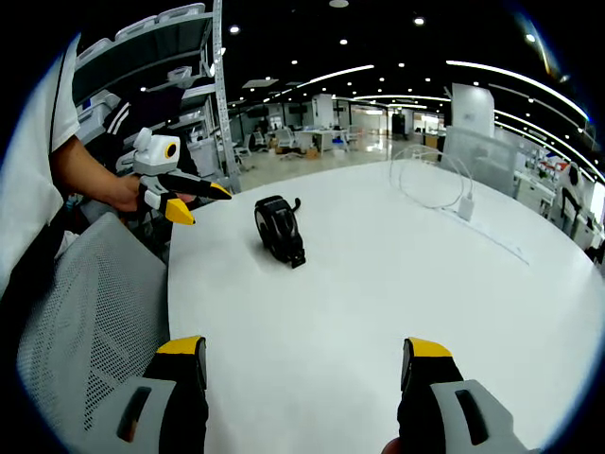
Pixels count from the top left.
Query: Tell me the depth offset from the spot at (190, 169) to the spot at (380, 95). (in mm) Roughly is fine. Format: JSON
Result: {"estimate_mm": 3473}
Query: Now determine: the spot at (316, 352) or the spot at (208, 185), which is farther from the camera? Format: JSON
Result: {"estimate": "spot at (208, 185)"}
Query: Does the spot at (373, 143) lie farther from the camera than the spot at (305, 343)? Format: JSON
Result: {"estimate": true}
Query: Can you tell how far the spot at (378, 165) is from the camera? (in mm) Roughly is fine. Format: JSON
Result: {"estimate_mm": 764}
